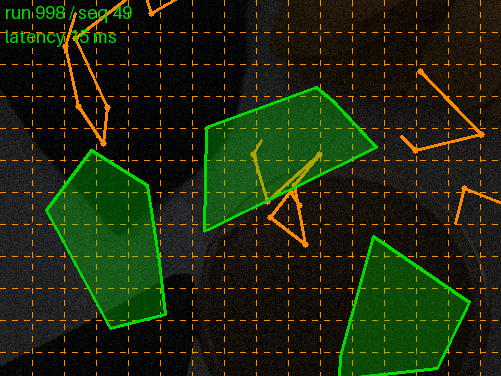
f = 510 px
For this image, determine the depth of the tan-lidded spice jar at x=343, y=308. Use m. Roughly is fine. 0.10 m
